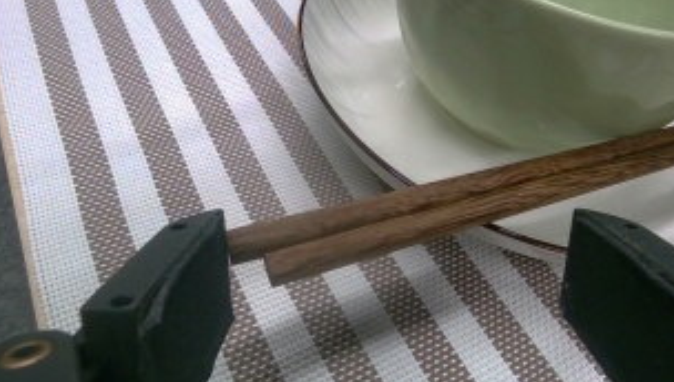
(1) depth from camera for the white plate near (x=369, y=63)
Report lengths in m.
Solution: 0.193 meters
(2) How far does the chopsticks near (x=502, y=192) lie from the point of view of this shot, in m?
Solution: 0.114 meters
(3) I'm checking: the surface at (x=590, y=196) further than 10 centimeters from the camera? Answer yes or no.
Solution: Yes
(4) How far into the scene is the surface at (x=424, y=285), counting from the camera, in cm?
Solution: 14.4 centimeters
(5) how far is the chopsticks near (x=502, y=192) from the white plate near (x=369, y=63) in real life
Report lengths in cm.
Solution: 9.8 centimeters
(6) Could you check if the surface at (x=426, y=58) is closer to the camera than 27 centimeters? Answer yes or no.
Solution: Yes
